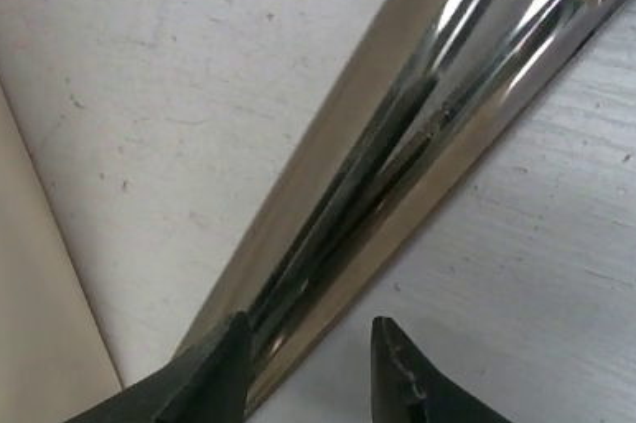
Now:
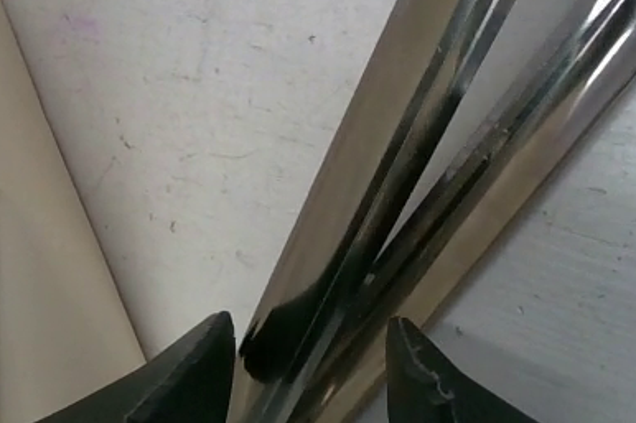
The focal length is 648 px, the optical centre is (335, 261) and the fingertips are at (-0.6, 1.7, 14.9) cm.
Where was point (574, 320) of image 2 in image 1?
[496, 279]
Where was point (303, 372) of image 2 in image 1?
[261, 332]
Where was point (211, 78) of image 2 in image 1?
[168, 45]
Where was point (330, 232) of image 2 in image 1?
[300, 206]
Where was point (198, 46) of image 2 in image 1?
[155, 14]
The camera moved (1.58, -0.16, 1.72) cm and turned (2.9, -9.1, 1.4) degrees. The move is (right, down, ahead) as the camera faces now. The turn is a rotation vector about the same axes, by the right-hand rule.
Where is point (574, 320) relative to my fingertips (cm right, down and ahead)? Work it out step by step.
In image 1: (496, 279)
Lens distortion: small
Corrected for the turn = (496, 279) rotated by (-2.9, 9.1, -1.4) degrees = (612, 308)
Shift in x = 612 - 574 = 38 px
Pixels from centre = 612 - 335 = 277 px
Depth = (focal length · move right - pixels from centre · move ahead) / shift = (648 · 1.58 - 277 · 1.72) / 38 = (1023.84 - 476.44) / 38 = 547.4 / 38 = 14.4 cm
Right of the camera = (x - centre x) · depth / focal length = (574 - 335) · 14.4 / 648 = 5.3 cm
Down from the camera = (y - centre y) · depth / focal length = (320 - 261) · 14.4 / 648 = 1.3 cm
Offset = (right, down, depth) - fingertips = (5.3, 1.3, 14.4) - (-0.6, 1.7, 14.9) = (5.9, -0.4, -0.5) cm
If I closed now, would that point be between the fingertips? no
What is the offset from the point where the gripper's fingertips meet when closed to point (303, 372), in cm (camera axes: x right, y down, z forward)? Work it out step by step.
In image 1: (261, 332)
Lens distortion: small
Corrected for the turn = (261, 332) rotated by (-2.9, 9.1, -1.4) degrees = (366, 366)
Shift in x = 366 - 303 = 63 px
Pixels from centre = 366 - 335 = 31 px
Depth = (focal length · move right - pixels from centre · move ahead) / shift = (648 · 1.58 - 31 · 1.72) / 63 = (1023.84 - 53.32) / 63 = 970.52 / 63 = 15.4 cm
Right of the camera = (x - centre x) · depth / focal length = (303 - 335) · 15.4 / 648 = -0.8 cm
Down from the camera = (y - centre y) · depth / focal length = (372 - 261) · 15.4 / 648 = 2.6 cm
Offset = (right, down, depth) - fingertips = (-0.8, 2.6, 15.4) - (-0.6, 1.7, 14.9) = (-0.2, 0.9, 0.5) cm
If I closed now, would that point be between the fingertips? yes
